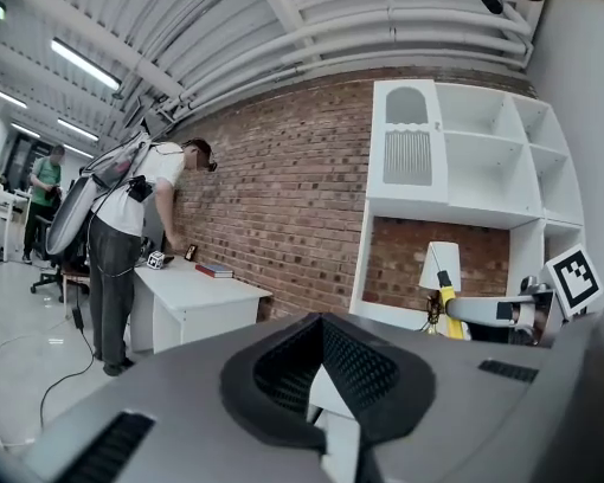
Q1. what is distance of the point at [409, 71] to the camera
Tell me briefly.
A1. The point at [409, 71] sits about 0.864 m away.

Q2. What is the distance between the point at [314, 117] and the point at [445, 265], measured point to point? Tell me briefly.
A2. It comes to 1.280 m.

Q3. The point at [444, 179]: more than 0.9 m from the lens or not?
A3. No.

